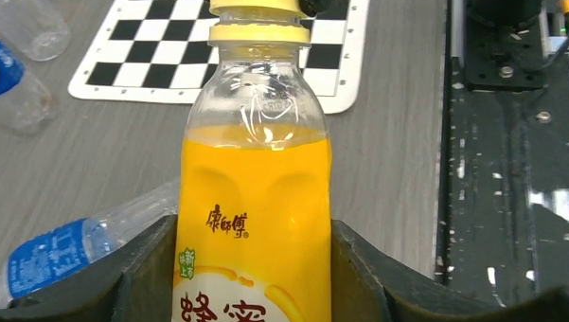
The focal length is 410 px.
less depth (the spot at x=88, y=297 vs the spot at x=300, y=35): The spot at x=88, y=297.
depth of the spot at x=515, y=165: 0.365 meters.
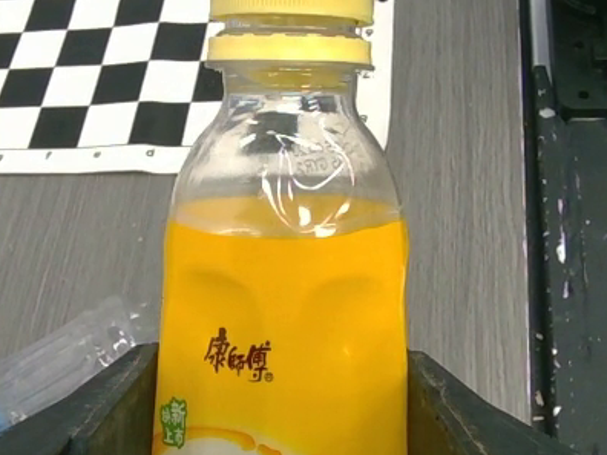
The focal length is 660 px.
less depth (the spot at x=593, y=104 vs the spot at x=204, y=215): The spot at x=204, y=215.
depth of the spot at x=528, y=176: 0.397 meters.
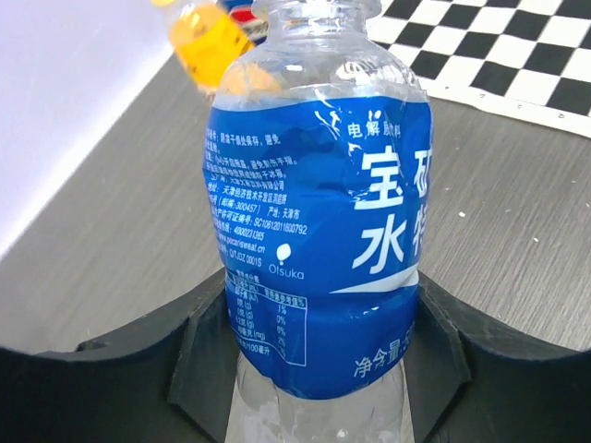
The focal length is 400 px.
less depth (the spot at x=194, y=24 vs the spot at x=212, y=253): The spot at x=194, y=24.
depth of the spot at x=141, y=314: 0.440 meters.
